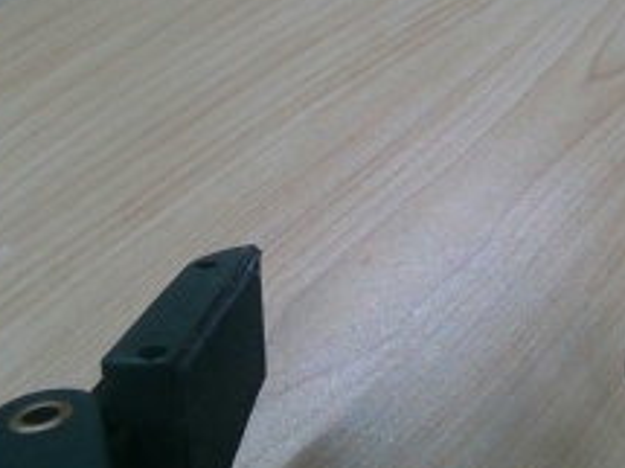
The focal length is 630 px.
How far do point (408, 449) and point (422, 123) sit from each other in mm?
91

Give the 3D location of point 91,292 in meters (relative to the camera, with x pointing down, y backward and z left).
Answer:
(0.014, -0.156, 0.051)

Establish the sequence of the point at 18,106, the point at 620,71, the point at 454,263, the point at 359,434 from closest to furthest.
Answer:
the point at 359,434 < the point at 454,263 < the point at 620,71 < the point at 18,106

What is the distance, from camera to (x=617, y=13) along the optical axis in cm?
19.0

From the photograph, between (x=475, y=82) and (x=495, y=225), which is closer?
(x=495, y=225)

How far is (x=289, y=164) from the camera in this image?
0.572 feet

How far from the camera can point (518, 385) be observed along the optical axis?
12.4 cm

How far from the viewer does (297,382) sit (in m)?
0.13

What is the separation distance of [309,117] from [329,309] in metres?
0.07

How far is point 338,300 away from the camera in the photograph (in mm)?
144

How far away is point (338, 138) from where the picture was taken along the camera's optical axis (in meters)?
0.18

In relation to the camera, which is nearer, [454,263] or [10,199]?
[454,263]

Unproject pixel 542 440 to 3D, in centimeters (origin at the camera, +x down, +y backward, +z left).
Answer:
(4.0, -11.7, -4.5)

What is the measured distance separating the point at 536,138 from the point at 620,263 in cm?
4.2

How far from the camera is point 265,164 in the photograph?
17.6cm

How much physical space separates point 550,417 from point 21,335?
117 mm

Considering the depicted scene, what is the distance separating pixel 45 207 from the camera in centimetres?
17.7

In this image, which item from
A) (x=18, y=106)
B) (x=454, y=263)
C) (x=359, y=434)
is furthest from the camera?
(x=18, y=106)

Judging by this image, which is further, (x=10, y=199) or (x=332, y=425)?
(x=10, y=199)

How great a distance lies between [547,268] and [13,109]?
0.546ft

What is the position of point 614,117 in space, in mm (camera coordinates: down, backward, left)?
(-32, -163, -82)

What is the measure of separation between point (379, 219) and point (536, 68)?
71mm

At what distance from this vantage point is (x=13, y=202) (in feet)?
0.59
